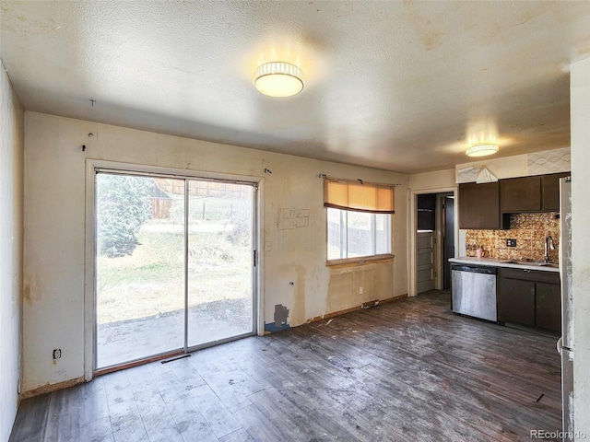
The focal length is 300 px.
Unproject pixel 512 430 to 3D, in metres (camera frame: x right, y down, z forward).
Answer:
(1.56, 1.51, 2.13)

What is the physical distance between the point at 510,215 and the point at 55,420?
6064 mm

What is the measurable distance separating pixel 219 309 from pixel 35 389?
5.87 ft

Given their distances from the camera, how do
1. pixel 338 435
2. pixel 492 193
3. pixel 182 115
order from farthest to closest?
pixel 492 193 → pixel 182 115 → pixel 338 435

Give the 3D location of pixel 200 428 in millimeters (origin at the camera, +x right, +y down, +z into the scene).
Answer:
(-694, 1527, 2176)

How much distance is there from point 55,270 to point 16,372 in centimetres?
83

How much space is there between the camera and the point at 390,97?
234 cm

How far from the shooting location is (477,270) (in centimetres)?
460

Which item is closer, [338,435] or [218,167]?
[338,435]

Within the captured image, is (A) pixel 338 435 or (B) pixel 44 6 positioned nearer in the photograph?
(B) pixel 44 6

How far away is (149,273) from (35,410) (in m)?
1.39

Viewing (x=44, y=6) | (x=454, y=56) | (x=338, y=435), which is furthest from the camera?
(x=338, y=435)

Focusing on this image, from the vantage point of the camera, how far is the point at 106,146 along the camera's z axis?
2943 mm

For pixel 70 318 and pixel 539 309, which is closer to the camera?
pixel 70 318

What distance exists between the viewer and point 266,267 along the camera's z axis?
4051 mm

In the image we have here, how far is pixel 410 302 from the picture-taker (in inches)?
222

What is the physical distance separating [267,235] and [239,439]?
2.41 metres

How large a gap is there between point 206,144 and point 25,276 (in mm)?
2142

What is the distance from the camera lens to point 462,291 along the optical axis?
4762mm

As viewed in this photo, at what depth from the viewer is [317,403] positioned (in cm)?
246

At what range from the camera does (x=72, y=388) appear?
2.72 m

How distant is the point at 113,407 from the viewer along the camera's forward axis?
2434 mm

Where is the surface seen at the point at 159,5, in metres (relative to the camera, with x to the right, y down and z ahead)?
(-0.61, -0.97, 1.33)
